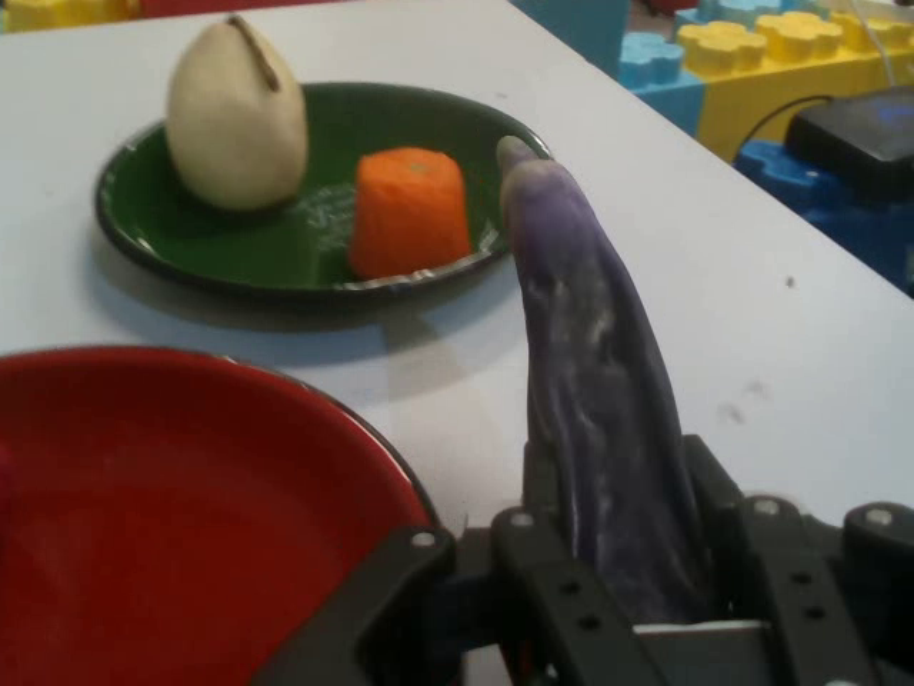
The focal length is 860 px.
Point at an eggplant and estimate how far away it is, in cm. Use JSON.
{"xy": [604, 415], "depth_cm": 18.0}
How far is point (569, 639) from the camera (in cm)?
10.3
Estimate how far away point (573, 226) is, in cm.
20.1
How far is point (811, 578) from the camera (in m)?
0.115
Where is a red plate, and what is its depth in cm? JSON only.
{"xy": [194, 499], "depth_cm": 28.8}
